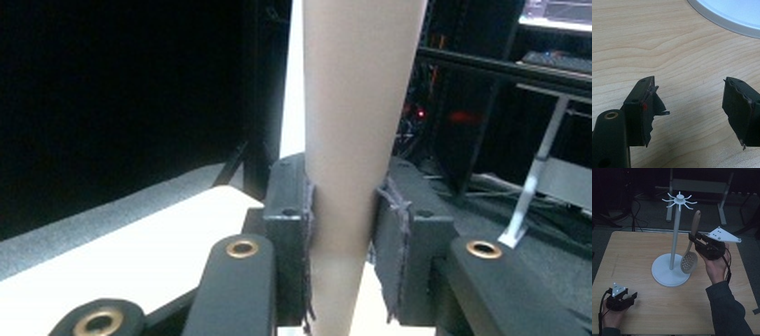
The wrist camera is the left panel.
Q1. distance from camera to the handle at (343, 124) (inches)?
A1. 3.0

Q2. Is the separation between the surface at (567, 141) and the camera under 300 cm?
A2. Yes.

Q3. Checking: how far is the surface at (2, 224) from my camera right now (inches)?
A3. 50.4

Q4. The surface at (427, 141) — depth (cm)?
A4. 201.4

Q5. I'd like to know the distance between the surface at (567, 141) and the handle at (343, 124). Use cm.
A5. 183.9

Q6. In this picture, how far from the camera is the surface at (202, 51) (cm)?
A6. 157.4

